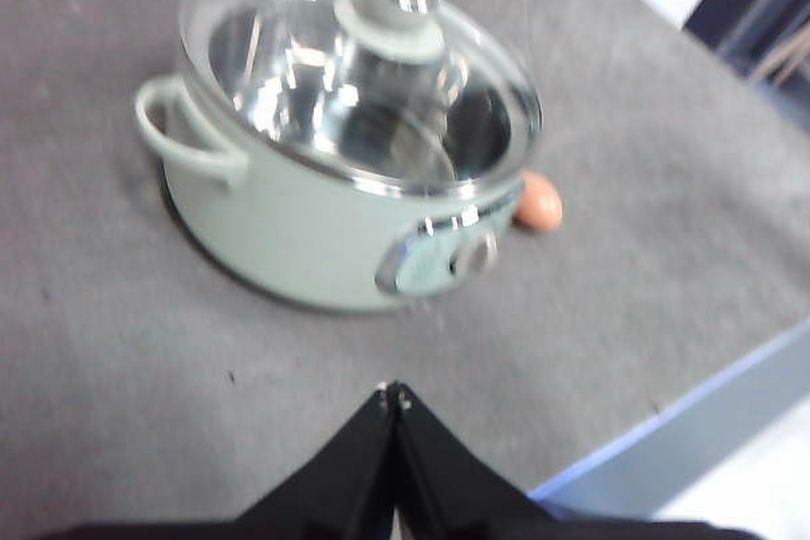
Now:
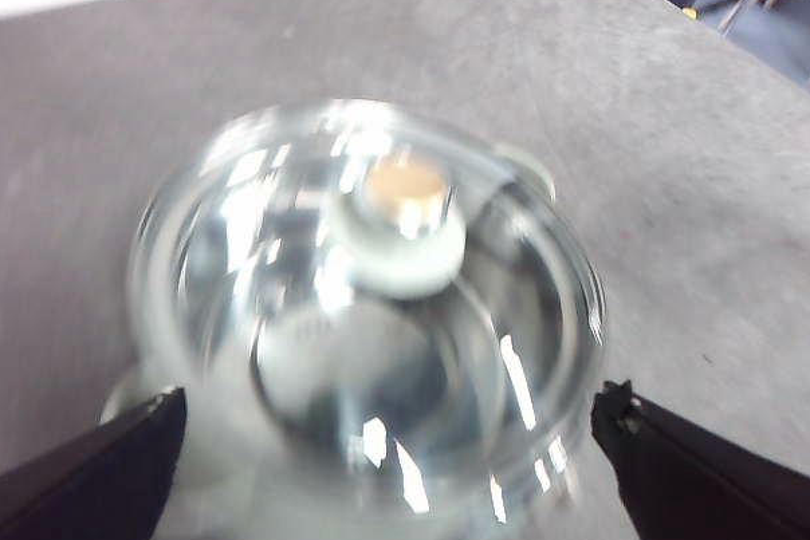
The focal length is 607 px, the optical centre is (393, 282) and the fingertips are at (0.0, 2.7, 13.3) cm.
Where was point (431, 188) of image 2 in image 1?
out of view
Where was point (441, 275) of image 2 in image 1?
[419, 57]
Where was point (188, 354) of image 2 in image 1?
[215, 78]
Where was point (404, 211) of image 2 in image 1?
out of view
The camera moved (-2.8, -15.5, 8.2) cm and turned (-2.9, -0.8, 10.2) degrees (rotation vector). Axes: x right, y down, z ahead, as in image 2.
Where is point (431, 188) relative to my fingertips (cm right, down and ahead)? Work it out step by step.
Match in image 1: out of view, so can't triangulate
Depth ≈ 28.1 cm
Right of the camera = (x - centre x) * depth / focal length = (431 - 393) * 28.1 / 607 = 1.8 cm
Down from the camera = (y - centre y) * depth / focal length = (188 - 282) * 28.1 / 607 = -4.4 cm
Offset = (right, down, depth) - fingertips = (1.8, -4.4, 28.1) - (0.0, 2.7, 13.3) = (1.8, -7.1, 14.8) cm
If I closed now, would that point be between the fingertips? no
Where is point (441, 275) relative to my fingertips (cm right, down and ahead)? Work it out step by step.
Match in image 1: (419, 57)
Lens distortion: small
With the camera's turn undone = (419, 57) rotated by (2.9, 0.8, -10.2) degrees = (384, 20)
Parallax in y = 20 - 275 = -255 px
Pixels from centre = 20 - 282 = -262 px
Depth = (focal length * move down - pixels from centre * move ahead) / parallax = (607 * (-15.5) - (-262) * 8.2) / (-255) = (-9408.5 - (-2148.4)) / (-255) = -7260.1 / (-255) = 28.5 cm
Right of the camera = (x - centre x) * depth / focal length = (441 - 393) * 28.5 / 607 = 2.3 cm
Down from the camera = (y - centre y) * depth / focal length = (275 - 282) * 28.5 / 607 = -0.3 cm
Offset = (right, down, depth) - fingertips = (2.3, -0.3, 28.5) - (0.0, 2.7, 13.3) = (2.3, -3.0, 15.2) cm
If I closed now, would that point be between the fingertips? no
